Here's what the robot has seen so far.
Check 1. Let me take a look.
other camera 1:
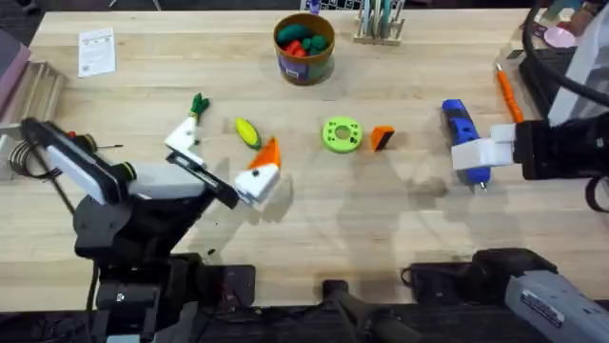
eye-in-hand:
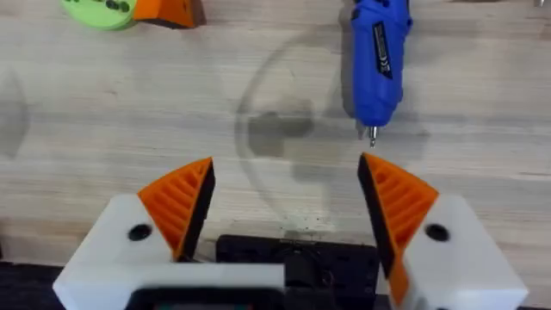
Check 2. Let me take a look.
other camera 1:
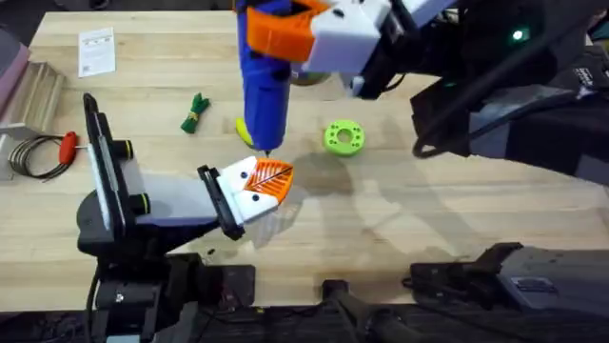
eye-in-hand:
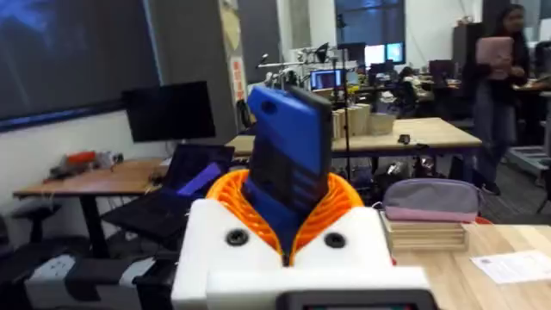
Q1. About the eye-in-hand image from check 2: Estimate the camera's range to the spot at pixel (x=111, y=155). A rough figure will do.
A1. ~84 inches.

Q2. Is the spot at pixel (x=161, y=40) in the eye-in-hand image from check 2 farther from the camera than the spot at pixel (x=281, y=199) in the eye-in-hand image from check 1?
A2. Yep.

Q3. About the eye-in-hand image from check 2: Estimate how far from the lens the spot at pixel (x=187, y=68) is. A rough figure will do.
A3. ~125 inches.

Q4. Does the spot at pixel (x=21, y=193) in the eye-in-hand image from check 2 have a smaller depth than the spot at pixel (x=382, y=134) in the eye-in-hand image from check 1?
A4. Nope.

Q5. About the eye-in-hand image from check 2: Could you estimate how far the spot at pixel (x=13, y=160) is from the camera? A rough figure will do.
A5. ~72 inches.

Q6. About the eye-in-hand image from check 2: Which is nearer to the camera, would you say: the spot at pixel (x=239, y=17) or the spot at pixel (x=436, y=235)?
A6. The spot at pixel (x=436, y=235).

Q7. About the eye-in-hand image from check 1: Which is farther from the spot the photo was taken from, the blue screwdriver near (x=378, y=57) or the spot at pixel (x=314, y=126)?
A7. The spot at pixel (x=314, y=126).

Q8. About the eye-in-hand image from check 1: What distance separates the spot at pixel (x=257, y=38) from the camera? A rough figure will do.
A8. ~13 inches.

